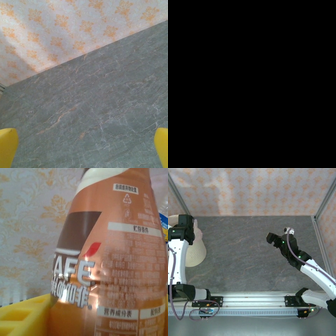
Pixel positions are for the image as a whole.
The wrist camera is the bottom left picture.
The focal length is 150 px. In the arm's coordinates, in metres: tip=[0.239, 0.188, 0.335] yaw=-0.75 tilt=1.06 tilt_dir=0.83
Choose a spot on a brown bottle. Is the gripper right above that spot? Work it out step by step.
Brown bottle: at (114, 245)
Spot straight below the gripper: (104, 300)
Error right in the image ~ 0.005 m
Error up in the image ~ 0.010 m
Image right, in the arm's axes = (cos(yaw), sin(yaw)) = (cos(-0.75), sin(-0.75)) = (0.732, -0.682)
Image up, in the arm's axes = (-sin(yaw), cos(yaw)) = (0.682, 0.732)
Move = error right * image right + error up * image up = 0.005 * (0.732, -0.682) + 0.010 * (0.682, 0.732) = (0.010, 0.004) m
New position = tip + move = (0.239, 0.188) + (0.010, 0.004) = (0.249, 0.192) m
Distance to move = sqrt(0.010**2 + 0.004**2) = 0.011 m
Lined up (within 0.02 m)? 0.011 < 0.02, so yes
